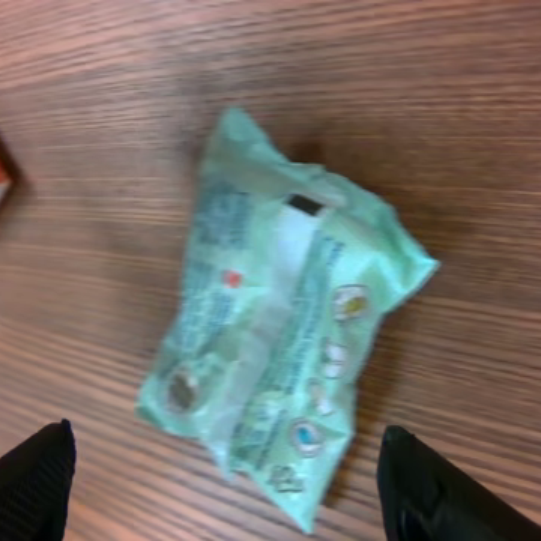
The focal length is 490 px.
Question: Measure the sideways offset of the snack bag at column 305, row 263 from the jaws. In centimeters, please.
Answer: right by 2.2 centimeters

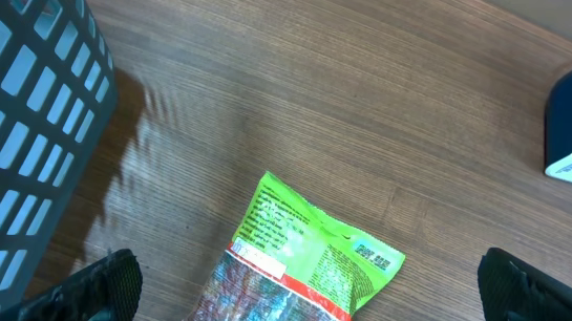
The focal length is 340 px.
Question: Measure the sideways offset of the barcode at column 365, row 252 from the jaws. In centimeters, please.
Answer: right by 4.7 centimeters

